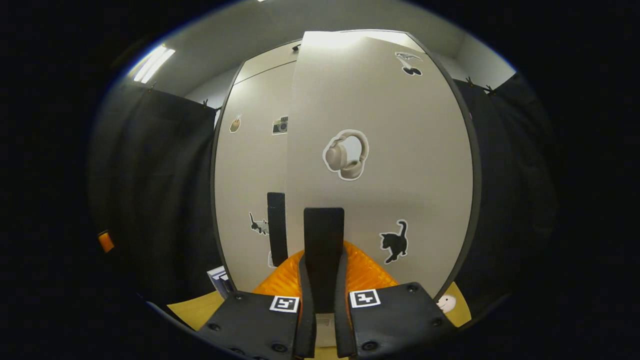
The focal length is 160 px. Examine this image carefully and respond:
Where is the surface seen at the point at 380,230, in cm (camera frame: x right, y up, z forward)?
(5.8, -5.3, 14.5)

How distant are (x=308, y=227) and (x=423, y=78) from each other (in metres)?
0.251

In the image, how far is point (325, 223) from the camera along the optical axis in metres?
0.120

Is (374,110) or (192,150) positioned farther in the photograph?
(192,150)

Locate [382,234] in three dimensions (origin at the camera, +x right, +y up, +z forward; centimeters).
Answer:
(6.1, -5.8, 14.4)

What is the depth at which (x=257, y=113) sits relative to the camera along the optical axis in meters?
0.296

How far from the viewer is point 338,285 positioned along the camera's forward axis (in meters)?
0.074

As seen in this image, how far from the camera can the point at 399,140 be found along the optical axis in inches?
5.72

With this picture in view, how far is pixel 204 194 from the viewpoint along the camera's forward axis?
0.833 metres

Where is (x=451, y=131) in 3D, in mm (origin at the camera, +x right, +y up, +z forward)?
(154, 70, 133)

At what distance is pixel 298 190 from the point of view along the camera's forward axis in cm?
15.8

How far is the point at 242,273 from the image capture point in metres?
0.327

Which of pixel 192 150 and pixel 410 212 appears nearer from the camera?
pixel 410 212

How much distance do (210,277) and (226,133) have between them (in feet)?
1.869

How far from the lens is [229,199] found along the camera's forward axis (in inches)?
12.50

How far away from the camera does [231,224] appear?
32.0 cm

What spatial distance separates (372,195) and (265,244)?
24.7 cm

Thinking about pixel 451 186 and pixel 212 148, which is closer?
pixel 451 186

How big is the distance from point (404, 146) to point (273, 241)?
9.56 inches

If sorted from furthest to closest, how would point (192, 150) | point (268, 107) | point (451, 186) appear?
point (192, 150) → point (268, 107) → point (451, 186)

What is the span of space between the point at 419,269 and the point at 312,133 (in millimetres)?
213

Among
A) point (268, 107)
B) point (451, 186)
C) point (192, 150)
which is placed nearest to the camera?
point (451, 186)

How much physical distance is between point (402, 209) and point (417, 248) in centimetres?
5.5
